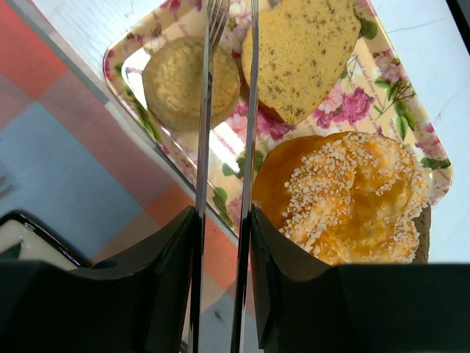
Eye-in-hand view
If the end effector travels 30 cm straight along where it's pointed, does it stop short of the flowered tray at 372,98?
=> No
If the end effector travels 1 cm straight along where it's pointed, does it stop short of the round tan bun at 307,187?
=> Yes
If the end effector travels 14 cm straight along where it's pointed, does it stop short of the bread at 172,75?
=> No
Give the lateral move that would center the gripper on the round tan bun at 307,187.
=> 51 mm right
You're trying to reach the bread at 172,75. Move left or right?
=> Left
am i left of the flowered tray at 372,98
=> Yes
